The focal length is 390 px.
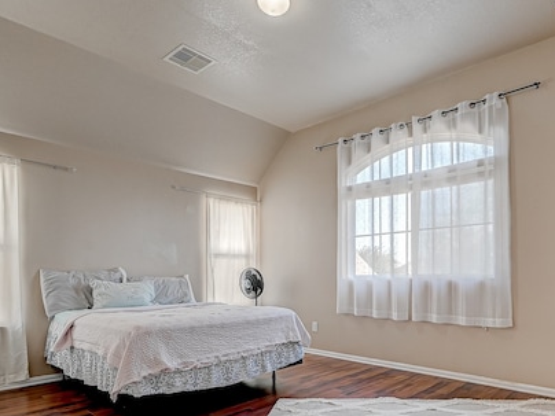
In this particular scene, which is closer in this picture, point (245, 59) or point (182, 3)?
point (182, 3)

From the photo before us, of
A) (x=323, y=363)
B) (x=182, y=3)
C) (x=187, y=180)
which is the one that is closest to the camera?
(x=182, y=3)

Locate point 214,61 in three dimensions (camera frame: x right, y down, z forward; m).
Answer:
(-0.54, -1.32, 3.77)

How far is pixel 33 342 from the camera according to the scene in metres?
3.89

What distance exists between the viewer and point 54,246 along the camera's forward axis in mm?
4145

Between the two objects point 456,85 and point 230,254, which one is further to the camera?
point 230,254

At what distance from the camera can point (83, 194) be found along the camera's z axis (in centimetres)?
441

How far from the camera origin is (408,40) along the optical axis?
3.31 metres

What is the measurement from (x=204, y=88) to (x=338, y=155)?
64.5 inches

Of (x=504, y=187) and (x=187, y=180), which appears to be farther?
(x=187, y=180)

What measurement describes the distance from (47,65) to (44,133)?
0.81 m

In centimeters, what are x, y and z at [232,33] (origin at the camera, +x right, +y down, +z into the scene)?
(-34, -140, 337)

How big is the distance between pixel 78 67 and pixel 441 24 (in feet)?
10.1

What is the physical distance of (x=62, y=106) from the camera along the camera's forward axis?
13.1 feet

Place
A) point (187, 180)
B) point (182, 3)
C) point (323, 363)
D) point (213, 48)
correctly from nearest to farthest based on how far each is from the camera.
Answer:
point (182, 3)
point (213, 48)
point (323, 363)
point (187, 180)

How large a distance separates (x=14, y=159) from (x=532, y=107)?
4.70m

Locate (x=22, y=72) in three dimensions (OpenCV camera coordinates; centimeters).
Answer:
(-207, -110, 359)

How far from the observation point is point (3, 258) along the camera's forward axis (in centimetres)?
381

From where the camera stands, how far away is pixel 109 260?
4.49m

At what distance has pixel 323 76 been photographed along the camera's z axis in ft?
13.0

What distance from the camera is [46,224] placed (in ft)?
13.5

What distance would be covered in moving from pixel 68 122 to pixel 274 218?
265 centimetres

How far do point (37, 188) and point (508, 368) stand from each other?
4.69 metres
